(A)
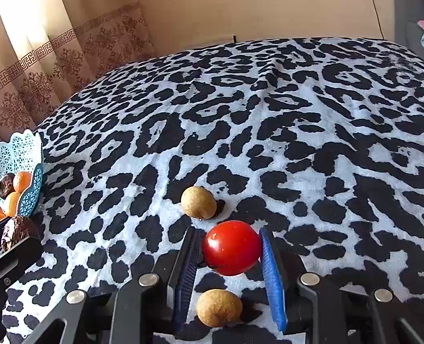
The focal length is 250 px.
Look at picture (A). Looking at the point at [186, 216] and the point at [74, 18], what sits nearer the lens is the point at [186, 216].
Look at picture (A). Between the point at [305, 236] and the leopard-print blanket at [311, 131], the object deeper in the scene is the leopard-print blanket at [311, 131].
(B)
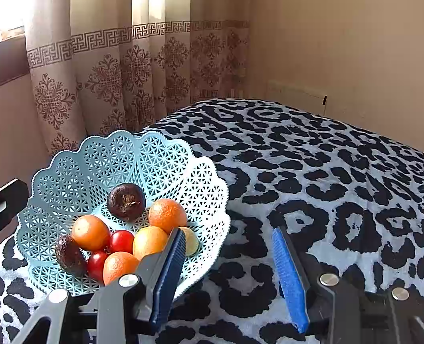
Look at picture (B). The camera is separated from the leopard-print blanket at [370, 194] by 11.5 inches.
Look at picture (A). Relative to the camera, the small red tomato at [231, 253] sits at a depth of 4.2 inches.
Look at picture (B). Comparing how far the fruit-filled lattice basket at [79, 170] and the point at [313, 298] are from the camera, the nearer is the point at [313, 298].
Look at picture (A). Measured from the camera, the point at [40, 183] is 10.4 inches away.
